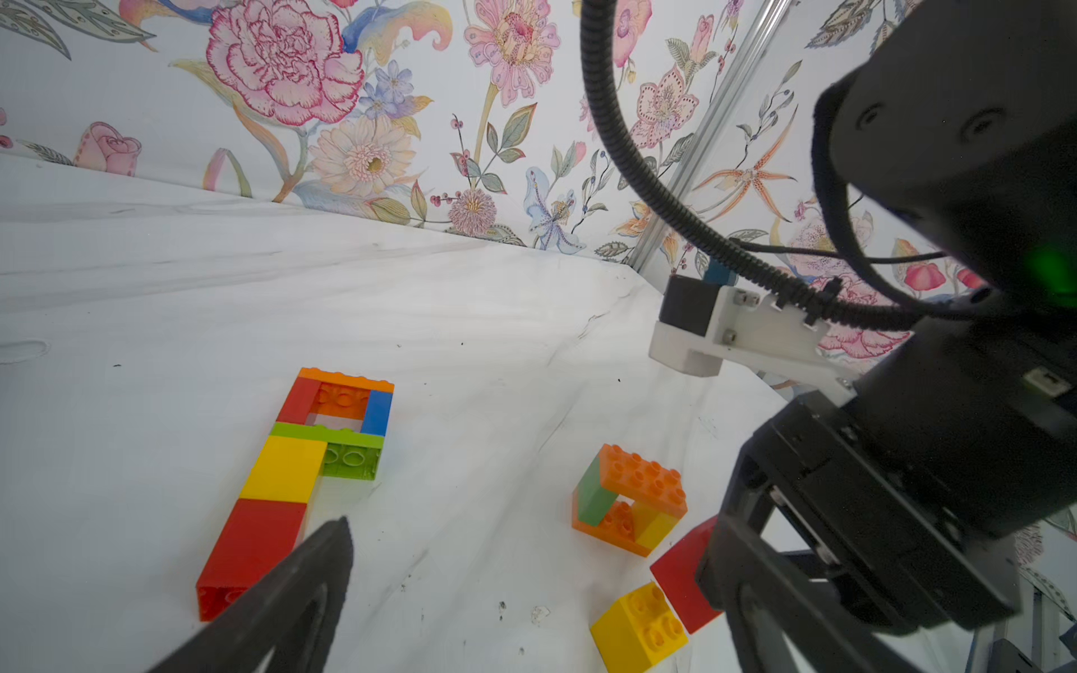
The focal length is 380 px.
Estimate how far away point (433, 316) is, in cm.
43.6
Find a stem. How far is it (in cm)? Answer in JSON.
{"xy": [300, 164], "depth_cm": 51.7}
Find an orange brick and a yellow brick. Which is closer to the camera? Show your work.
Orange brick: at (634, 478), depth: about 26.1 cm
Yellow brick: at (286, 470), depth: about 20.5 cm
Depths: 20.5 < 26.1
Closer: yellow brick
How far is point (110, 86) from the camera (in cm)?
39.5
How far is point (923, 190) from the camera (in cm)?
7.5
